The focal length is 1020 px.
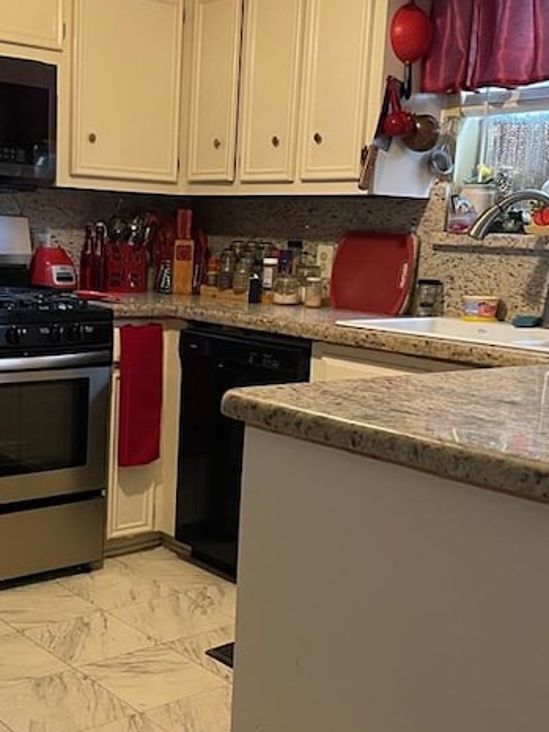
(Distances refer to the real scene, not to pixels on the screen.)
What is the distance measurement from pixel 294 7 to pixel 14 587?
2.21m

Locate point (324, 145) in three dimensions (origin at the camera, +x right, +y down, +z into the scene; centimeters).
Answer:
(17, -75, 356)

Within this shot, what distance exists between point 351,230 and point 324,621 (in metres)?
2.44

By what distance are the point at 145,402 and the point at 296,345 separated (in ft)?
2.16

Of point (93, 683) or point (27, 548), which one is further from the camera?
point (27, 548)

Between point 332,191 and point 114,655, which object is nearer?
point 114,655

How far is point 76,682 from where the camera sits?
2.64 m

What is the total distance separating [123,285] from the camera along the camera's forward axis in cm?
410

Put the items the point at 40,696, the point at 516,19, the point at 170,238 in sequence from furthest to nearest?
the point at 170,238 > the point at 516,19 > the point at 40,696

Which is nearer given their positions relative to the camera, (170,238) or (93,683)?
(93,683)

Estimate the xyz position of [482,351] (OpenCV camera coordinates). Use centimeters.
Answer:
(53, -4, 268)

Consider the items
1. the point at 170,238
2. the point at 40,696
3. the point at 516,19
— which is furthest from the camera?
the point at 170,238

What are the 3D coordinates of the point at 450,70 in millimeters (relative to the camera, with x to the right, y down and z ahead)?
(561, -949, 3378)

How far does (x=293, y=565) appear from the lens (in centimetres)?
158

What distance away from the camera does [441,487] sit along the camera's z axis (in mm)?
1372

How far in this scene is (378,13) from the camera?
3.37 metres

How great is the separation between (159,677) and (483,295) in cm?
161

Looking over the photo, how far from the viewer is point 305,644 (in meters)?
1.57

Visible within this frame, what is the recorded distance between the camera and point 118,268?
4.08 meters

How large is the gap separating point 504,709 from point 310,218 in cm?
284

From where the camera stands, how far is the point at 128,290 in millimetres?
4094

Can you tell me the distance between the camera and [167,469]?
3.69 meters

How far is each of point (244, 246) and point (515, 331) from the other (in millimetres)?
1371
